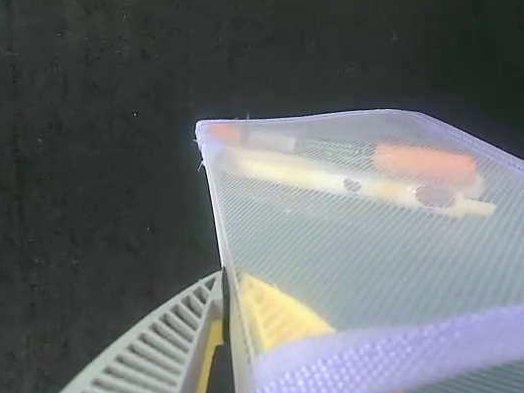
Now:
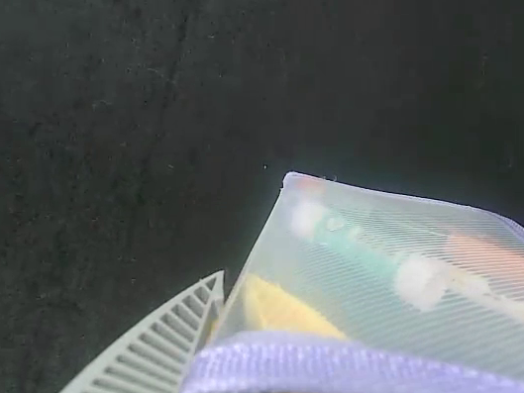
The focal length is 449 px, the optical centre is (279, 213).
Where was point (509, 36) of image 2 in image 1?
out of view
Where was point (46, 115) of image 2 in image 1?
out of view
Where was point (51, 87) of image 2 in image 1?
out of view
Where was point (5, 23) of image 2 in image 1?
out of view
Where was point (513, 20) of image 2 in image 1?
out of view
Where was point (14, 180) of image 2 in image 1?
out of view
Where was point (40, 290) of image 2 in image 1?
out of view
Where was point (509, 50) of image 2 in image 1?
out of view
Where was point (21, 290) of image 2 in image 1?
out of view
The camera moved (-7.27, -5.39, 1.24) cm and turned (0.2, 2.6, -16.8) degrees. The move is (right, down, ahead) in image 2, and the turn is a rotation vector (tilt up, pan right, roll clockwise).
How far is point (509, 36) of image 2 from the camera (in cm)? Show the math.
Match in image 1: out of view, so can't triangulate
Depth by eye ≈ 24.1 cm
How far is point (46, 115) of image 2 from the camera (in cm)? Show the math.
Match in image 1: out of view, so can't triangulate
Depth by eye ≈ 22.9 cm
